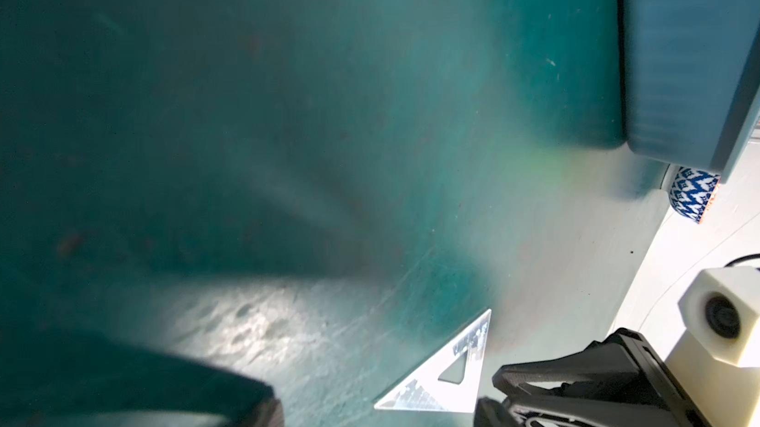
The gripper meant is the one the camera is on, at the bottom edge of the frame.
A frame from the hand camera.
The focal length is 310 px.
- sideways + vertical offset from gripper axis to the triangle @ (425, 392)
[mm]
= right by 27 / down by 66
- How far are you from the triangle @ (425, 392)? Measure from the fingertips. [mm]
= 94
